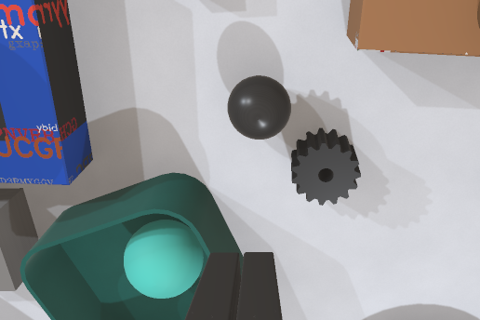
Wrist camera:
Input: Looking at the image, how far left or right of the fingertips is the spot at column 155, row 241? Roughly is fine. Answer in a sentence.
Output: The lateral move that lines the hand up with the spot at column 155, row 241 is 6 centimetres left.
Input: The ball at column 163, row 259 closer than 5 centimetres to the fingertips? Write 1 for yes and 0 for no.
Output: 0
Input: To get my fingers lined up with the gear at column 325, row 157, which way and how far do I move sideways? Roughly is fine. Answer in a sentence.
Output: For the fingers to line up with the gear at column 325, row 157, the hand should shift 3 centimetres right.
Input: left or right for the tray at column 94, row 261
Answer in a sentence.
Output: In this image, the tray at column 94, row 261 sits on the gripper's left.
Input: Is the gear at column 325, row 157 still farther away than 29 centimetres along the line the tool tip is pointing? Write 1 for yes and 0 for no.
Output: 0
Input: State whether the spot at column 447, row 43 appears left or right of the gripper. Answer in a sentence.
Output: The spot at column 447, row 43 lies to the gripper's right.
